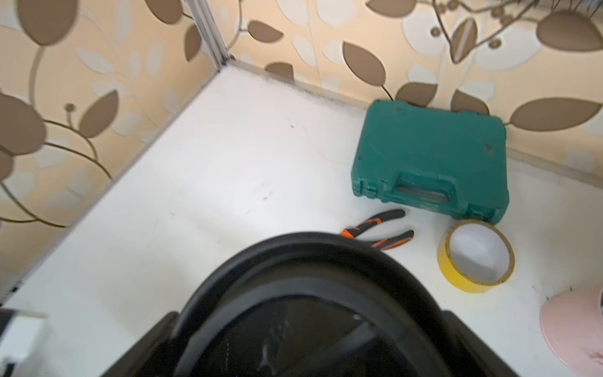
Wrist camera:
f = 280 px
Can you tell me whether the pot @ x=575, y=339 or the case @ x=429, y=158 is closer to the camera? the pot
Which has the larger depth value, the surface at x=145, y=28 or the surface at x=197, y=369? the surface at x=145, y=28
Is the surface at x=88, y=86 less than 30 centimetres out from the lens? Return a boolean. false
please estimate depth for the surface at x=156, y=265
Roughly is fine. 52 centimetres
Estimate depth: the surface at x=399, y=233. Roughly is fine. 47 centimetres
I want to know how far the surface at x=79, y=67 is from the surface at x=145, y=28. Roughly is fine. 16 centimetres
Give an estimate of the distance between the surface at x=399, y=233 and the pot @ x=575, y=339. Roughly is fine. 23 centimetres
